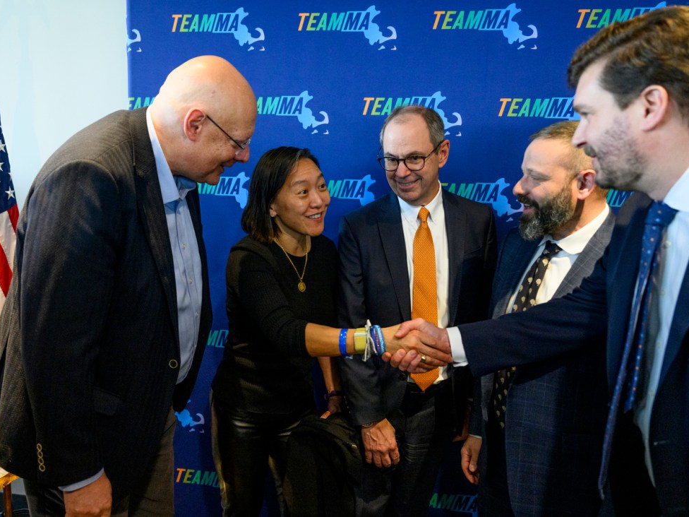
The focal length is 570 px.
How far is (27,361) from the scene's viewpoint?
1.53 meters

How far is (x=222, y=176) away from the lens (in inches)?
127

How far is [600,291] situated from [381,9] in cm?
191

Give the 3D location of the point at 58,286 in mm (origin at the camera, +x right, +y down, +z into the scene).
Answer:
(-744, 73, 1485)

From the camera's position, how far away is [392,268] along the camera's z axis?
258cm

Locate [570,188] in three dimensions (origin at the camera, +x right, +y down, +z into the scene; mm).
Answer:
(866, -269, 2152)

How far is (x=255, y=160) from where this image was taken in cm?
319

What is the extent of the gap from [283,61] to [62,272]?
6.54 ft

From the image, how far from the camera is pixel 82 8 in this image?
3366mm

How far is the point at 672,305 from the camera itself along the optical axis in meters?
1.43

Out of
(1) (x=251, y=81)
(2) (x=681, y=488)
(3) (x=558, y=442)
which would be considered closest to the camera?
(2) (x=681, y=488)

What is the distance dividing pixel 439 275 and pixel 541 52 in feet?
4.28

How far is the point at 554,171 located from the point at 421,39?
1185 mm

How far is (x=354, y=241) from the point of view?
265 centimetres

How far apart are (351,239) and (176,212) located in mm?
943

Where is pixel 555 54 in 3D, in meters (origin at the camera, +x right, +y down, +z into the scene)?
(1.09, -1.05, 2.89)

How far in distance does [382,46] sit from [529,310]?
5.54 feet

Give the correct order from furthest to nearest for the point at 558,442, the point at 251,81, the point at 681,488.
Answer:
the point at 251,81
the point at 558,442
the point at 681,488

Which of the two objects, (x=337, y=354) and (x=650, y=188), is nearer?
(x=650, y=188)

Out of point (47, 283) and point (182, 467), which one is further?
point (182, 467)

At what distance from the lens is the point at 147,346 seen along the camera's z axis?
174cm

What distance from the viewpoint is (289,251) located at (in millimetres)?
2603
